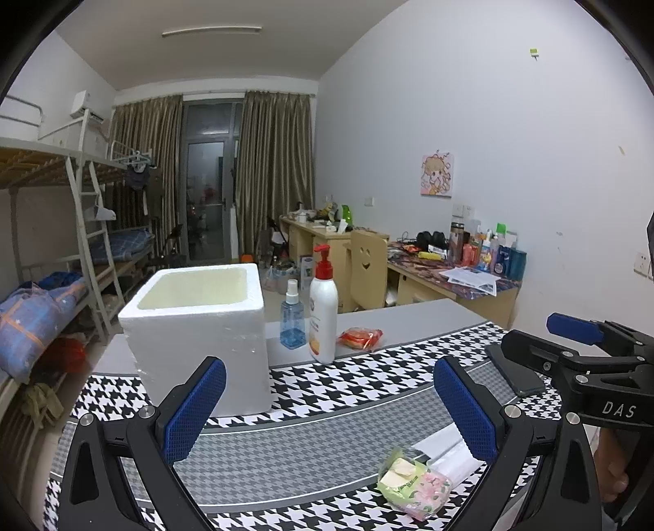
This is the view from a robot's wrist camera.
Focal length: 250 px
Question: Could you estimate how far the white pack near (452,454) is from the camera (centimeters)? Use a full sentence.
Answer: The camera is separated from the white pack near (452,454) by 22.2 cm.

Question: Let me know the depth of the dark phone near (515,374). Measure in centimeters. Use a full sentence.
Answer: The photo places the dark phone near (515,374) at a depth of 34.4 cm.

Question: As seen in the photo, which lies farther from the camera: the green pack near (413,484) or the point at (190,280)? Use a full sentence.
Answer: Out of the green pack near (413,484) and the point at (190,280), the one further from the camera is the point at (190,280).

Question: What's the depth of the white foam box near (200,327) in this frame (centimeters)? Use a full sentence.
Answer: The depth at the white foam box near (200,327) is 23.4 cm.

